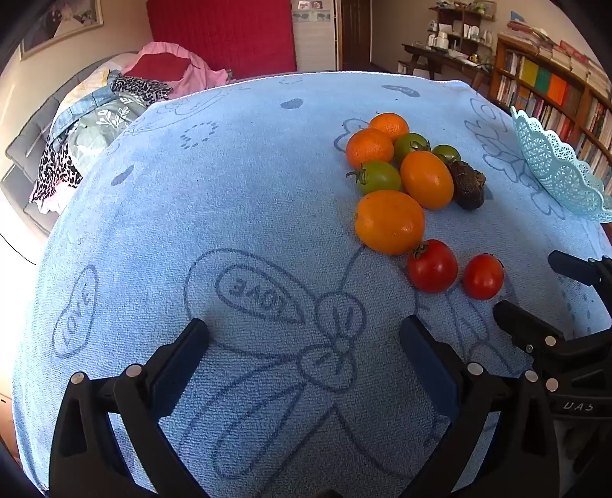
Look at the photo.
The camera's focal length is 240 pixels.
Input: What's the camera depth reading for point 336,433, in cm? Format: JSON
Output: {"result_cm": 8.3}
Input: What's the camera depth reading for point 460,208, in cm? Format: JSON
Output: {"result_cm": 15.5}
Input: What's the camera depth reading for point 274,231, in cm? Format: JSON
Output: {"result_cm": 14.9}
